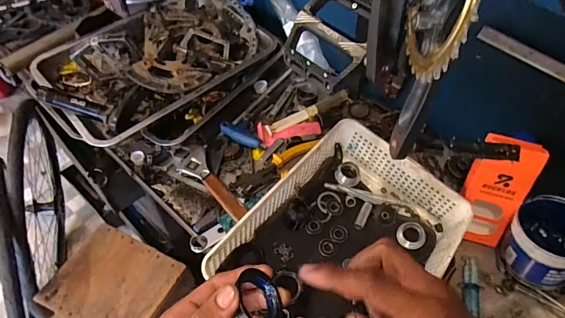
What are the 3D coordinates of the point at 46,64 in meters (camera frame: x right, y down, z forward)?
(-0.457, -0.183, 0.783)

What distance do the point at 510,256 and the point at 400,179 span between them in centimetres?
19.4

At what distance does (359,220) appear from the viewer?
590mm

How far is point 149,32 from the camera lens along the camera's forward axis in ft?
2.34

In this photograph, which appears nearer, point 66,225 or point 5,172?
point 5,172

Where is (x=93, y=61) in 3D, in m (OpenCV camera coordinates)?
(-0.326, -0.168, 0.690)

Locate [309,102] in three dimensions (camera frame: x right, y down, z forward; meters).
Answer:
(0.058, -0.115, 0.775)

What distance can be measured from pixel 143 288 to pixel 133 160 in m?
0.47

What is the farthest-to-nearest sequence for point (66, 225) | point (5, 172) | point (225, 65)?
point (66, 225) > point (5, 172) > point (225, 65)

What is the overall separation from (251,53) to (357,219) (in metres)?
0.40

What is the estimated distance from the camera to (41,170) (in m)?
1.38

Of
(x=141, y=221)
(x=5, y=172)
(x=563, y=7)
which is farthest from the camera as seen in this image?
(x=141, y=221)

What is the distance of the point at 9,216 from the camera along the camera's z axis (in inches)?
37.13

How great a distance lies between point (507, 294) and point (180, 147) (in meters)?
0.60

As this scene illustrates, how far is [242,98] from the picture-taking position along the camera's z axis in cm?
78.4

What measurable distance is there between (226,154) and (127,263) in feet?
1.88

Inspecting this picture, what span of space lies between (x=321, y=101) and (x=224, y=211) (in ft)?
1.01

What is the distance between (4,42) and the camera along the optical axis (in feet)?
3.00

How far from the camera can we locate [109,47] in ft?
2.19

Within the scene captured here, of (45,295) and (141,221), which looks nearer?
(45,295)

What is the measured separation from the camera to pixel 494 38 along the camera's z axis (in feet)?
1.54

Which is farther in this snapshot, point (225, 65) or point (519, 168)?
point (225, 65)

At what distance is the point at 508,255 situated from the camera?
1.747 feet
